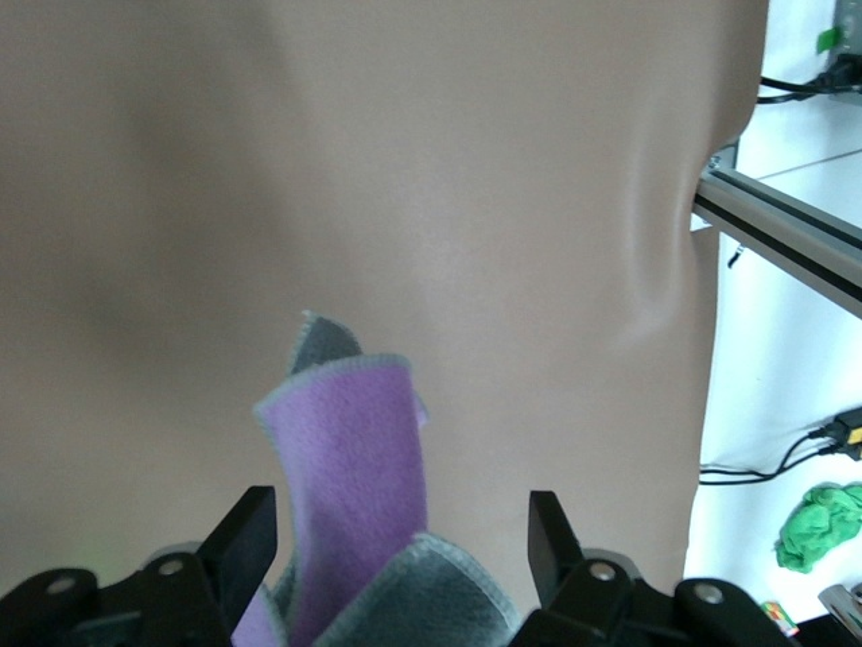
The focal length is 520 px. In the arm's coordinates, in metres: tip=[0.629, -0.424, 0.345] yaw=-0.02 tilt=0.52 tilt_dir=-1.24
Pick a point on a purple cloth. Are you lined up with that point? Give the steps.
Purple cloth: pixel (340, 423)
Spot straight below the gripper: (384, 425)
Offset right in the image: about -0.016 m
Offset up in the image: about 0.001 m
Image right, in the arm's axes = (cos(yaw), sin(yaw)) = (cos(-0.02), sin(-0.02)) = (1.000, -0.020)
Image up, in the arm's axes = (-sin(yaw), cos(yaw)) = (0.020, 1.000)
Move = offset right * image right + offset up * image up = -0.016 * (1.000, -0.020) + 0.001 * (0.020, 1.000) = (-0.016, 0.001) m
Goal = tip + move = (0.629, -0.424) + (-0.016, 0.001) = (0.613, -0.423) m
Distance to move = sqrt((-0.016)^2 + 0.001^2) = 0.016 m
Lined up (within 0.02 m)? 0.016 < 0.02, so yes
